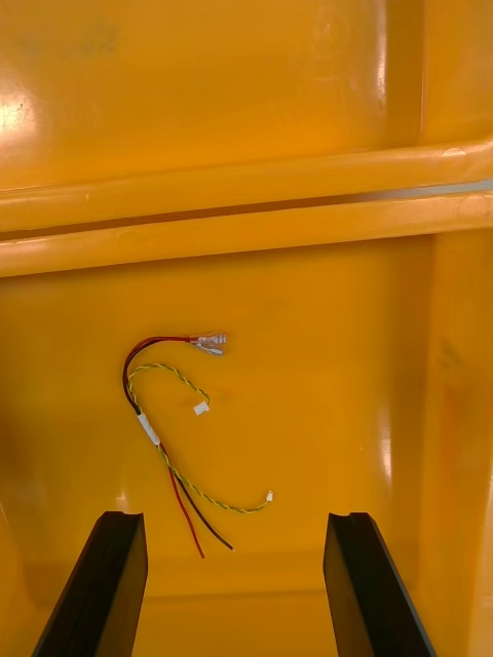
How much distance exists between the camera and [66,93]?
0.677 ft

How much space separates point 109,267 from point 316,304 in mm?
123

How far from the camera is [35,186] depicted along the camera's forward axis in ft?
0.73

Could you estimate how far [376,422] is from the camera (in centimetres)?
26.3

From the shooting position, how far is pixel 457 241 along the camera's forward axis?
20.3 cm

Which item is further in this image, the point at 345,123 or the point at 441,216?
the point at 345,123

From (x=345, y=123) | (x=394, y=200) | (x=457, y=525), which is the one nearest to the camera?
(x=394, y=200)

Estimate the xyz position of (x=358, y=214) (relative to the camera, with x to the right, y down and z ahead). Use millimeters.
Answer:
(46, -44, 155)

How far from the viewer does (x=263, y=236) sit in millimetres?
160

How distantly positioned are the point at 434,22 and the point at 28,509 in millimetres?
385

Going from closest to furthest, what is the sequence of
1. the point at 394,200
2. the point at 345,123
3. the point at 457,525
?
the point at 394,200 < the point at 345,123 < the point at 457,525

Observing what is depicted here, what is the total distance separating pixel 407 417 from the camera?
10.18 inches

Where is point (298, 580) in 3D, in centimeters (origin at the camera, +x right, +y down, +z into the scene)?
(4.6, 19.3, 30.8)

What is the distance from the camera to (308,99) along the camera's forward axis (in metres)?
0.21

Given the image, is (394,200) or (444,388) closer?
(394,200)

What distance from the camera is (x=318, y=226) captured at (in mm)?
157

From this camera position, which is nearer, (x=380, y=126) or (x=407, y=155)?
(x=407, y=155)

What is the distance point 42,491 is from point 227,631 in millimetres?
170

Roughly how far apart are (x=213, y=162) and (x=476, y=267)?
14.2 centimetres

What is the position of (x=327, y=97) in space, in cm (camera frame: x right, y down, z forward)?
(4.6, -11.8, 20.5)

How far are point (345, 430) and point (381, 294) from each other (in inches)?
3.65

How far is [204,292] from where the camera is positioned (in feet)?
0.78

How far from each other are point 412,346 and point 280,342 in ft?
0.26
